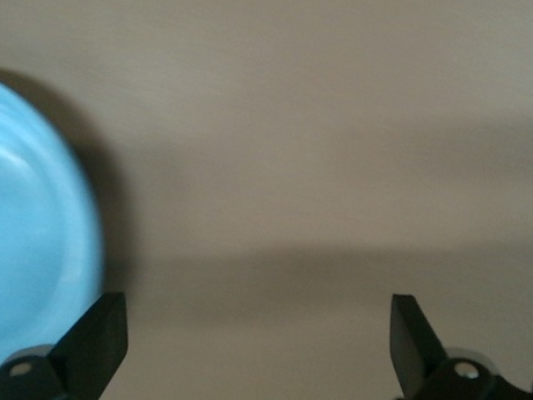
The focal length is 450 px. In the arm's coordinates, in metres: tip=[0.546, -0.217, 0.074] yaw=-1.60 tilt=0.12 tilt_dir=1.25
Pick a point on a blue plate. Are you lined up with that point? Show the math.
Blue plate: at (8, 252)
Going straight down, the gripper lands at: (285, 256)
Gap right in the picture ≈ -0.162 m
Gap up in the picture ≈ 0.000 m
Picture right, in the arm's axes = (cos(yaw), sin(yaw)) = (cos(-1.60), sin(-1.60)) = (-0.029, -1.000)
Picture up, in the arm's axes = (-sin(yaw), cos(yaw)) = (1.000, -0.029)
Move = gap right × picture right + gap up × picture up = -0.162 × (-0.029, -1.000) + 0.000 × (1.000, -0.029) = (0.005, 0.162) m
Target = tip + move = (0.546, -0.217) + (0.005, 0.162) = (0.551, -0.055) m
Length of the move = √(0.005² + 0.162²) = 0.162 m
Lined up (within 0.02 m)? 0.162 ≥ 0.02, so no
